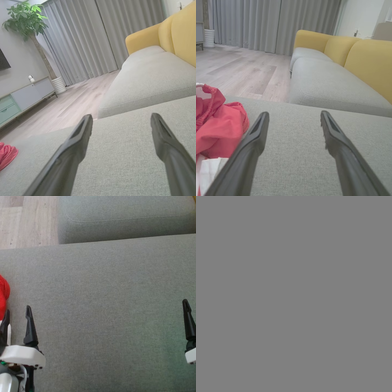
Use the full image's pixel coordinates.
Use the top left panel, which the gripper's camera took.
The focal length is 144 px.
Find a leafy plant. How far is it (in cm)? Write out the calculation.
Pixel: (25, 16)
Opposite edges: (5, 29), (41, 14)
Size in the image = sqrt((41 - 5)^2 + (29 - 14)^2) = 39 px
Physical size ≈ 77.5 cm
Depth = focal length * physical size / size in the image = 144 * 77.5 / 39 = 286.2 cm
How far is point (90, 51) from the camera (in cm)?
376.5
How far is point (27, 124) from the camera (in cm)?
210.5
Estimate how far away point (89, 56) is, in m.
3.822
